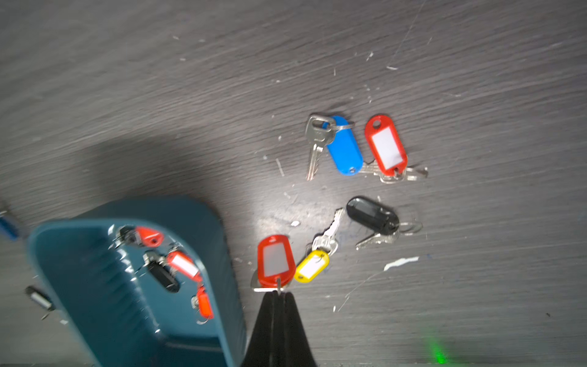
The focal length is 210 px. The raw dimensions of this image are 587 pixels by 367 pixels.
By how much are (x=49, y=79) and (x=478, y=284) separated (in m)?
0.449

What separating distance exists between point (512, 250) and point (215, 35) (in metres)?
0.306

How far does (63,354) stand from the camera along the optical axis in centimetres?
38.6

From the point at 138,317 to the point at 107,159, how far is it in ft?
0.621

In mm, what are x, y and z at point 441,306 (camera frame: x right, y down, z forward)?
(167, 121, 219)

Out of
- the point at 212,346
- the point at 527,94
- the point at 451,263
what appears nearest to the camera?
the point at 527,94

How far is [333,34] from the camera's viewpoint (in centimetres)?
14.7

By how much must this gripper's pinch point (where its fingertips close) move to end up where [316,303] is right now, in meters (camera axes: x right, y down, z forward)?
(0.037, 0.081, 0.148)

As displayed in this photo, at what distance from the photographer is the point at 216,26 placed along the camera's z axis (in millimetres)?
155

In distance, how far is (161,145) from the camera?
19.7 cm

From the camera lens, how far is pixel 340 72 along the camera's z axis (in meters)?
0.154

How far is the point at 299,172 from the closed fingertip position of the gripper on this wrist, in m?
0.111

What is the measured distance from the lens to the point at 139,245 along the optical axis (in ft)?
0.759

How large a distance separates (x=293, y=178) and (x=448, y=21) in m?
0.148

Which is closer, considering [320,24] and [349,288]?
[320,24]

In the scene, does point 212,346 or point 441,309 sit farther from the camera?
point 212,346

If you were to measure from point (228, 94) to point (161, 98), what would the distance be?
6.2 cm

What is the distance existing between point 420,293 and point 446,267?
37 millimetres

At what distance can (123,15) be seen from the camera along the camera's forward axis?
16.2 cm

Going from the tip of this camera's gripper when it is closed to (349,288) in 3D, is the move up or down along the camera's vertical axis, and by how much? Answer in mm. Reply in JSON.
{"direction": "down", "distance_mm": 57}

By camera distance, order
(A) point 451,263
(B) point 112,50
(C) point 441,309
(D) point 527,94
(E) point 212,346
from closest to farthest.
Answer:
(D) point 527,94 < (B) point 112,50 < (A) point 451,263 < (C) point 441,309 < (E) point 212,346

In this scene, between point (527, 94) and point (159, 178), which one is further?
point (159, 178)

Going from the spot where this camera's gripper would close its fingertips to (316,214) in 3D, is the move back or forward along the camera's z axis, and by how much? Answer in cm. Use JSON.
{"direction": "forward", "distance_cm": 10.5}

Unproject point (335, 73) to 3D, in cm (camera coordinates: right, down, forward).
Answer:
(3.8, -7.8, 15.5)

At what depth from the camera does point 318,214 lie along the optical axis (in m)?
0.200

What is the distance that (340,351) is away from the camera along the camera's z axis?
0.874ft

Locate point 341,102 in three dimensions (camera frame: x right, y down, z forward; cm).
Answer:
(4.5, -6.0, 16.2)
